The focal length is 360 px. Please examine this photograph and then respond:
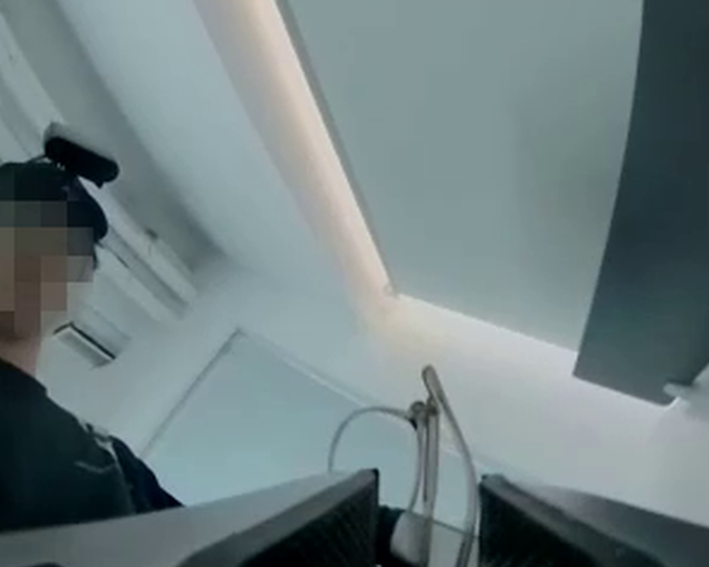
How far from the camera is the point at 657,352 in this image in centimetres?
48.6

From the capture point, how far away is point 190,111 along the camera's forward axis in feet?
3.221

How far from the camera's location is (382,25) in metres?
0.599

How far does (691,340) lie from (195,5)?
3.664 feet

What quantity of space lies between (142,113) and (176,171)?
284 millimetres

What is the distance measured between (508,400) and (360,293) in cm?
63.0

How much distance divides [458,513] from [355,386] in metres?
0.548

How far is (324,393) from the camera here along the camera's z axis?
1305 mm

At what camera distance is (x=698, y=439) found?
0.403 meters

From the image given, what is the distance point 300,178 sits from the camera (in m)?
0.967

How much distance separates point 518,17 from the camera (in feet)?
1.440

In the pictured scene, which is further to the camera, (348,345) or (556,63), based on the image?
(348,345)

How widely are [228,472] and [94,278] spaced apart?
3.819 feet

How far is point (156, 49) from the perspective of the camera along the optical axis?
2.783ft

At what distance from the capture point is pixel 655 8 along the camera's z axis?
0.194 m

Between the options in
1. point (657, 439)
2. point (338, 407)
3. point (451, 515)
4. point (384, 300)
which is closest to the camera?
point (657, 439)

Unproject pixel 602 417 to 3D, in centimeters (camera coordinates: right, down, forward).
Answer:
(69.2, 38.8, 82.7)

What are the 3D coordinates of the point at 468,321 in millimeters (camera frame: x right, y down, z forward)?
(395, 135, 1206)

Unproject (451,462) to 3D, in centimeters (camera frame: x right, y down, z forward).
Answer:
(27.2, 53.6, 96.5)

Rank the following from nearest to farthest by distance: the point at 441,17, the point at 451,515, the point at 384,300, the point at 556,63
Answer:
the point at 556,63
the point at 441,17
the point at 451,515
the point at 384,300

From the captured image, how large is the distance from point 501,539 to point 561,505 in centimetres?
2.1

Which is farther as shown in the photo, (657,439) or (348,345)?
(348,345)
